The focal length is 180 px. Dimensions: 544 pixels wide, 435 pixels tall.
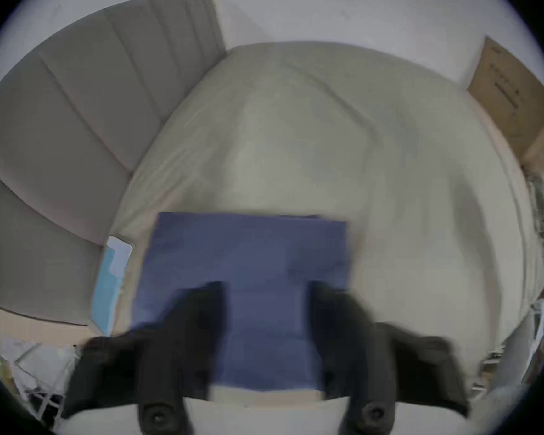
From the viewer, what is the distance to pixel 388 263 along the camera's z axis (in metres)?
0.188

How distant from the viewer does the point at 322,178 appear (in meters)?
0.239

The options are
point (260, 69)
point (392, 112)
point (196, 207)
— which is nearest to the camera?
point (196, 207)

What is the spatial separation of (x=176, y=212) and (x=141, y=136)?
0.786 feet

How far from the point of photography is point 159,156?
294 mm

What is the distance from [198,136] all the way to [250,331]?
329mm

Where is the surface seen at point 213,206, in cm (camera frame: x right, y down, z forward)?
(-8.0, -1.4, 23.7)

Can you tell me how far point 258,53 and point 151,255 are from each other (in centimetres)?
73.8

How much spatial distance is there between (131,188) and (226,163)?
0.657ft

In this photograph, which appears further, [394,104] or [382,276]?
[394,104]

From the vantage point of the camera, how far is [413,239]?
0.194 meters

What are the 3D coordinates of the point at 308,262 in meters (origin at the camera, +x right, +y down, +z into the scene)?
(0.037, 0.045, 0.174)

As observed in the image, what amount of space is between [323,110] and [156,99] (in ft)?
1.291

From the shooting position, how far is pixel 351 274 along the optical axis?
0.623ft

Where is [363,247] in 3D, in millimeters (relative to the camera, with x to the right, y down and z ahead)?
(112, 37, 200)

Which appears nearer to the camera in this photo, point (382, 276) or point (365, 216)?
point (382, 276)

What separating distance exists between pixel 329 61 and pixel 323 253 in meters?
0.611

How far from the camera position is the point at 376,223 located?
20.8 centimetres

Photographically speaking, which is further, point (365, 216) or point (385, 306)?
point (365, 216)

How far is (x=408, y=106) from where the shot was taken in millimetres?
306

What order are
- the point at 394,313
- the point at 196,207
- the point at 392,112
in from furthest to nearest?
the point at 392,112
the point at 196,207
the point at 394,313

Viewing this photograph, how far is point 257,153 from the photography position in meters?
0.267

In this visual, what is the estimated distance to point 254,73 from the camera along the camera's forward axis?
1.302 feet
